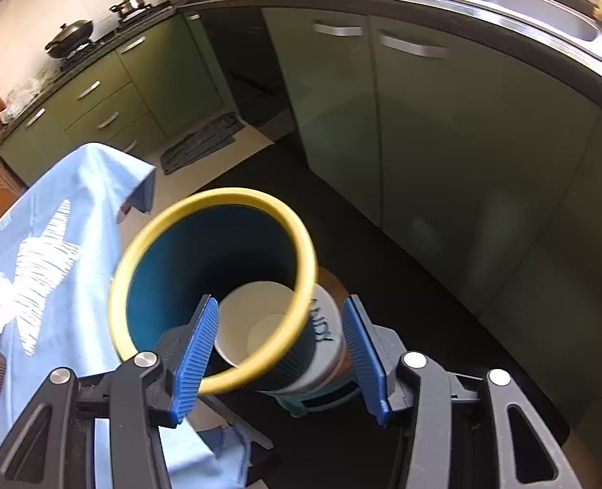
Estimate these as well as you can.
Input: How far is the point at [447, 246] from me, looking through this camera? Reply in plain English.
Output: The depth of the point at [447, 246] is 65.7 cm.
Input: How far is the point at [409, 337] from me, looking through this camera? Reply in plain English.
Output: The depth of the point at [409, 337] is 78.0 cm.
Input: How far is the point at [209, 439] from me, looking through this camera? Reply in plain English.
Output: The depth of the point at [209, 439] is 40.3 cm.
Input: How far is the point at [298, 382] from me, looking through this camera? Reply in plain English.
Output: The depth of the point at [298, 382] is 43.4 cm.
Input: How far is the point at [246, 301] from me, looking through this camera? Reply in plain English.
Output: The depth of the point at [246, 301] is 38.2 cm.
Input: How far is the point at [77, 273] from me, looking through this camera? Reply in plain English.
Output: The depth of the point at [77, 273] is 24.8 cm.
